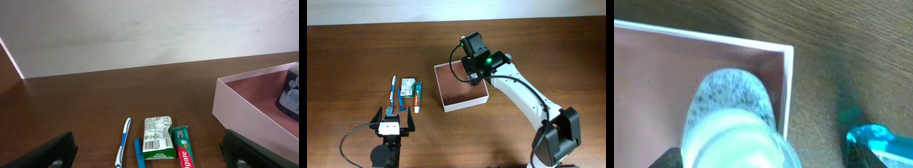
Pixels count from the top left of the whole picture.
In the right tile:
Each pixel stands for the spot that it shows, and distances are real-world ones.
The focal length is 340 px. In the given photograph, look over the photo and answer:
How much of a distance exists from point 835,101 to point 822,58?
3.8cm

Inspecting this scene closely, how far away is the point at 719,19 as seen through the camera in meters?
0.270

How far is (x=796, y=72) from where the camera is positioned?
28.2 centimetres

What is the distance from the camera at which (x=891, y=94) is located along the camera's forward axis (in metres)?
0.299

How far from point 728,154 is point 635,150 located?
18.6 cm

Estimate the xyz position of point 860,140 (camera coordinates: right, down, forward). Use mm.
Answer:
(75, 43, 269)

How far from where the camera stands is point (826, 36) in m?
0.289

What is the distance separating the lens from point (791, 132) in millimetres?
279

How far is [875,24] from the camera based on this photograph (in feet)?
0.982

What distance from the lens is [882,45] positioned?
0.300 m

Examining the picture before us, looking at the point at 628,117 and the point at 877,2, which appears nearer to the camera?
the point at 628,117

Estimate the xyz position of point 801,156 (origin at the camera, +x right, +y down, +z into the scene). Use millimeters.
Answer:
(30, 58, 280)

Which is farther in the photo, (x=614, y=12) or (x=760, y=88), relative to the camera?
(x=614, y=12)

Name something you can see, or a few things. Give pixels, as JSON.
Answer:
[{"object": "container wall", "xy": [630, 24]}]

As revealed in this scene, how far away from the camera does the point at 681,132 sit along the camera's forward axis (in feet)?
0.853

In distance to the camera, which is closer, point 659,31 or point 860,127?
point 659,31

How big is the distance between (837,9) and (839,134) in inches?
4.21

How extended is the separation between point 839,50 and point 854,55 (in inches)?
0.58
